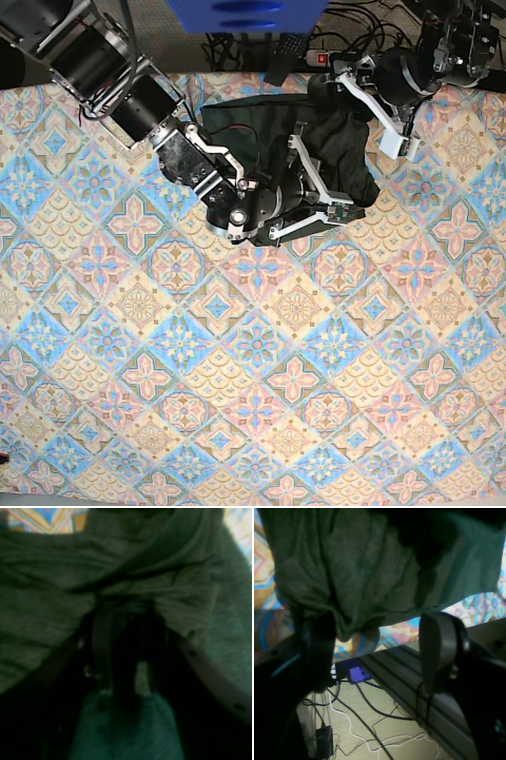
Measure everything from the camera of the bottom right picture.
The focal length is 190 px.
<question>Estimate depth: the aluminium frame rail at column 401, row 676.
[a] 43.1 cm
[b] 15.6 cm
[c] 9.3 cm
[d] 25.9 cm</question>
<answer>d</answer>
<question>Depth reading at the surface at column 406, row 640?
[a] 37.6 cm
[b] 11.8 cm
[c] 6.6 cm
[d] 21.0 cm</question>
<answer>d</answer>
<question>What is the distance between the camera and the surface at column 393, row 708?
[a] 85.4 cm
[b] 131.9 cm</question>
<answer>b</answer>
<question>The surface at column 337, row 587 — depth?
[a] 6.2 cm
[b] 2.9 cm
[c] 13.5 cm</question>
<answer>c</answer>
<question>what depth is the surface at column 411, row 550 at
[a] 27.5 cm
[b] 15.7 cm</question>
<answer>b</answer>
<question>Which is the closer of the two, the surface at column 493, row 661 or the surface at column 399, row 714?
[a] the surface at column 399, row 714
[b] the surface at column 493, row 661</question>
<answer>b</answer>
